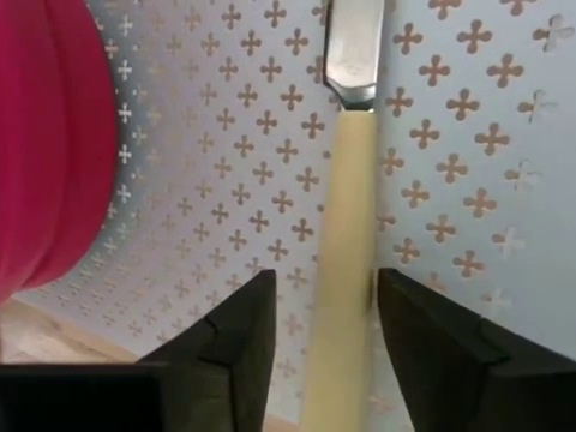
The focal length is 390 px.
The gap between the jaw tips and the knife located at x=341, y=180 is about 30 millimeters.
